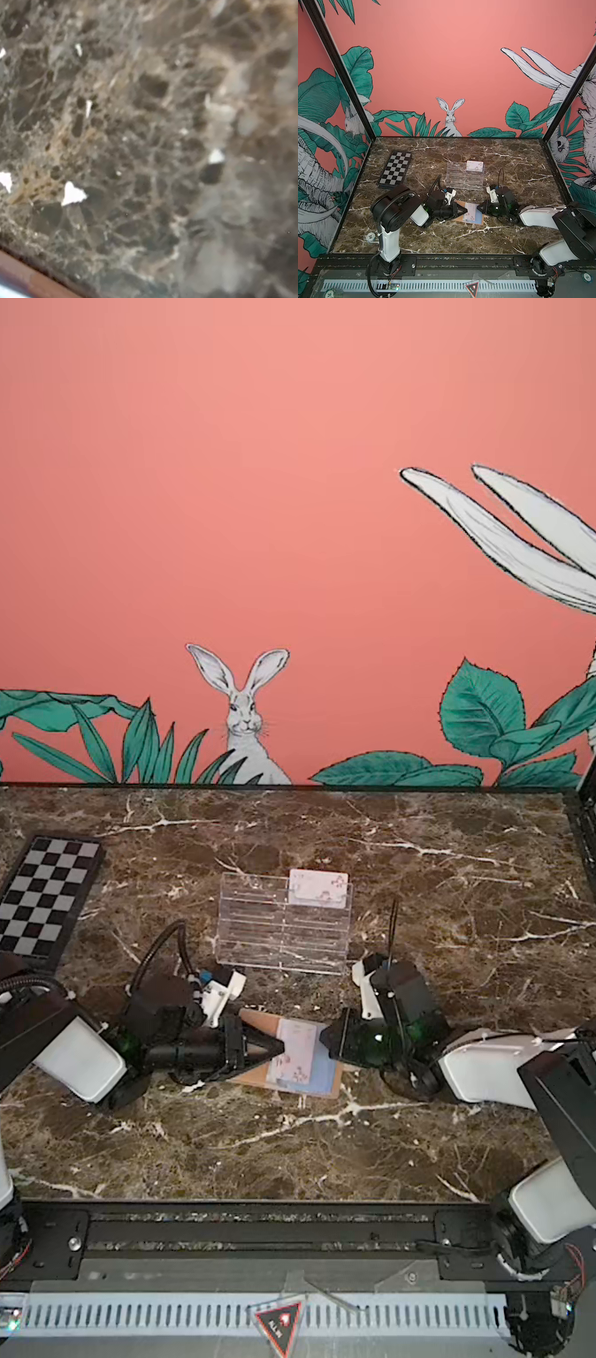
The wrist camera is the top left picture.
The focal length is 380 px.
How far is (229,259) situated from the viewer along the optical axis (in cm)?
8.2

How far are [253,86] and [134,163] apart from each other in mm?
29

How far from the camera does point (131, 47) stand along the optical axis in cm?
9.5

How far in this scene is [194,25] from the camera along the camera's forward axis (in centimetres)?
8.8

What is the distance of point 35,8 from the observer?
111 millimetres

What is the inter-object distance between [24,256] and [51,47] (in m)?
0.06

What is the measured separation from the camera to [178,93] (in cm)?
8.9

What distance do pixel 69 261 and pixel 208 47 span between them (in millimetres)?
60

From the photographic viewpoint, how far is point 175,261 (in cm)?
8.7

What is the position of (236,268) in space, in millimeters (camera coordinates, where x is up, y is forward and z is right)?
(-23, 81, 16)

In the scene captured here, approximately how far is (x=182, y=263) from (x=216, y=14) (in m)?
0.05

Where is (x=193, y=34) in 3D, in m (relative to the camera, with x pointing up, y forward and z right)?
(0.022, 0.088, 0.008)

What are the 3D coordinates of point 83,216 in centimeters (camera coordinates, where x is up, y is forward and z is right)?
(-1.7, 9.9, -1.8)

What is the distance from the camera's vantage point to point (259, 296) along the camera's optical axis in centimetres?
7.9

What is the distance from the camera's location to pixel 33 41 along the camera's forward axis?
111 mm

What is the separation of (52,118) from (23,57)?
2.2 cm

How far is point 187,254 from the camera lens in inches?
3.38
